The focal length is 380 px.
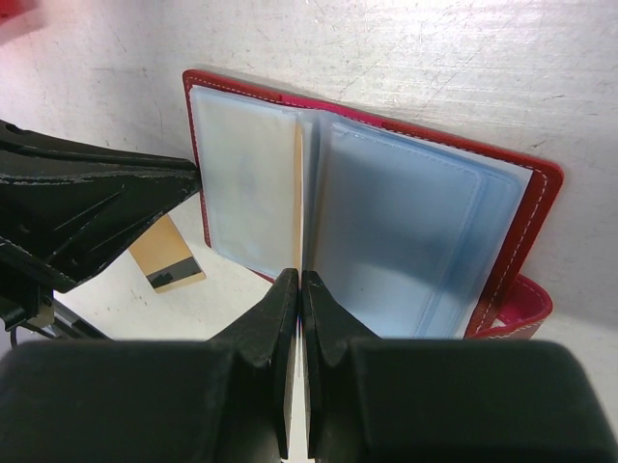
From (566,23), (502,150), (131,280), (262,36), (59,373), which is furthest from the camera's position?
(131,280)

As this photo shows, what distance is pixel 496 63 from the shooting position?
107 millimetres

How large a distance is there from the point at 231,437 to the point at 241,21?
0.153 m

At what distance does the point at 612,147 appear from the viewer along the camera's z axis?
0.331 ft

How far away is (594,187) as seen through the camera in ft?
0.352

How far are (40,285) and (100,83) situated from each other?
124 millimetres

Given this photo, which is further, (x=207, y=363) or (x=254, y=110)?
(x=254, y=110)

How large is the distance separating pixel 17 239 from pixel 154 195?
0.060 m

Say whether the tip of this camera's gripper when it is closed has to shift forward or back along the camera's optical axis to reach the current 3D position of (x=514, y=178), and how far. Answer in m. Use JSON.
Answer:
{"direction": "back", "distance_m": 0.035}

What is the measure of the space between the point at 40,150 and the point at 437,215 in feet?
0.547

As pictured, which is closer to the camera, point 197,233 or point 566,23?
point 566,23

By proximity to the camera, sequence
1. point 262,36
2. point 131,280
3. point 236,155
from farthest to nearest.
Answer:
point 131,280, point 236,155, point 262,36

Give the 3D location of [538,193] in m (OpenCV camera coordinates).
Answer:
(0.070, -0.011, 0.114)

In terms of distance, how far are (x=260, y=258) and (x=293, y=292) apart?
8.1 cm

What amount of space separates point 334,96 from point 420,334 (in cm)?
10.4

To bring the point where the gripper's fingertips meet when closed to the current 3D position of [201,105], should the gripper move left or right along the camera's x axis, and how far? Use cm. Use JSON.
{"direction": "left", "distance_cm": 4.4}

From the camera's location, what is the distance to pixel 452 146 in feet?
0.404

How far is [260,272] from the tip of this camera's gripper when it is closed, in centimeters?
6.4

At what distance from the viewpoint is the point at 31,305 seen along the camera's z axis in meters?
0.170

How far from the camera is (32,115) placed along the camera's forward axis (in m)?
0.301

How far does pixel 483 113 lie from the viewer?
11.5 centimetres

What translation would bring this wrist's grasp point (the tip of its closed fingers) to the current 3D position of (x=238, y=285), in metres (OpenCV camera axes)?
(-0.040, 0.016, 0.090)

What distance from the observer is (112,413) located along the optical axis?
0.030 m

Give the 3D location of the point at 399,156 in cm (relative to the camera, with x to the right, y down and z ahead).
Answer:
(3.2, -2.6, 13.2)

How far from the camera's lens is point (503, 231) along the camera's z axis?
12.3cm

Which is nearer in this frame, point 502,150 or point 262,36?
point 502,150

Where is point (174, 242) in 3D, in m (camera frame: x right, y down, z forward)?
(-0.091, 0.009, 0.261)
